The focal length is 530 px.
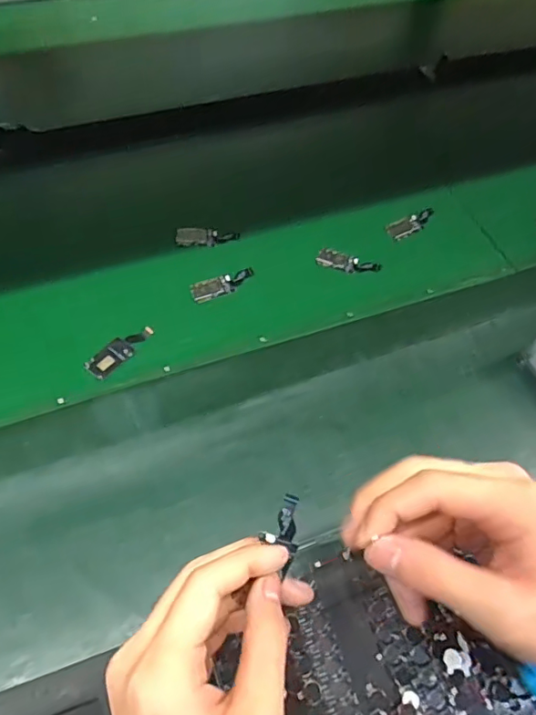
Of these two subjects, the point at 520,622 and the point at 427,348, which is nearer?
the point at 520,622

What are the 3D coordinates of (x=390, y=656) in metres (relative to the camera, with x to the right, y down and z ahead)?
(0.069, 0.169, 0.300)

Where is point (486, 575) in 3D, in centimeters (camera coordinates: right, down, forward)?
(9.4, 9.3, 22.8)

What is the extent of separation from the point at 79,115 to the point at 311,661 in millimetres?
1166

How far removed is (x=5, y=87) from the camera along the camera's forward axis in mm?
1049

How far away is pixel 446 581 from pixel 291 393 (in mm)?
209

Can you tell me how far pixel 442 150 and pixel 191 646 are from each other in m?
0.859

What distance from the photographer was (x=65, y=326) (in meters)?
0.449

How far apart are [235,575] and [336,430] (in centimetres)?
18.1

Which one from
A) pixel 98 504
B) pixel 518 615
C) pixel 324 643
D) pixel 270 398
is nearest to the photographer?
pixel 518 615

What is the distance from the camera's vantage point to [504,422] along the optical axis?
434mm

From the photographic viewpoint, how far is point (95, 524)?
356mm

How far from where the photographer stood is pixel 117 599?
336mm

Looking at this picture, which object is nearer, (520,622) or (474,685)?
(520,622)

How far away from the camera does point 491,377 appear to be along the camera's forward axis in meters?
0.452

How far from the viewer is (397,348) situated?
1.459 feet

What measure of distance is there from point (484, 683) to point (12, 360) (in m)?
0.397

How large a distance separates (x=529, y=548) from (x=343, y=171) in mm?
773

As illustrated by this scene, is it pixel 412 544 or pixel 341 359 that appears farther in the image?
pixel 341 359

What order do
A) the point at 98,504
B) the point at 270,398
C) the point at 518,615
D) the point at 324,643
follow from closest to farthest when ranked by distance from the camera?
1. the point at 518,615
2. the point at 324,643
3. the point at 98,504
4. the point at 270,398

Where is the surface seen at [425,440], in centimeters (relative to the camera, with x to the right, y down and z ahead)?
(12.3, 6.5, 41.5)

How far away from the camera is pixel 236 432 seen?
39.8 centimetres

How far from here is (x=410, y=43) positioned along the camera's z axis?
1.025 m
